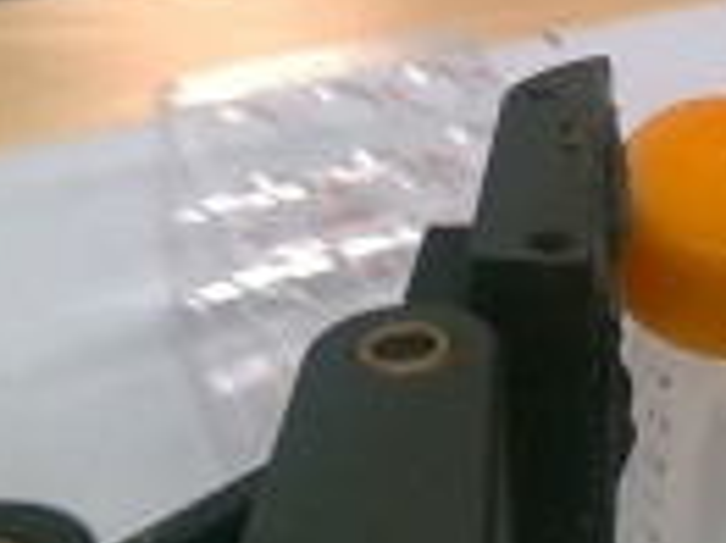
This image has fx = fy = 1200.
> If I drew a straight line from the surface at (124, 346) to the surface at (518, 407), how long would it be (cm)?
25.4 centimeters.
> what is distance of the surface at (185, 52) to the camera
Use cm.
43.5 centimeters.
> What's the length of the vector from the surface at (30, 96) to the surface at (645, 69) (cm)?
20.5 centimeters.
> I need to know if the surface at (30, 96) is closer than 90 centimeters to the camera.
Yes.
> Relative to the camera, is the surface at (124, 346) nearer than the surface at (518, 407)?
No.
> Tell me how far into the scene the surface at (645, 69) sits, measured from the camera. Use cm.
40.9 centimeters.
> From the surface at (185, 52), how far is the surface at (279, 313) (cm)?
21.1 centimeters.
> From the camera's viewpoint, is the surface at (279, 313) closer in than the surface at (41, 396)?
Yes.
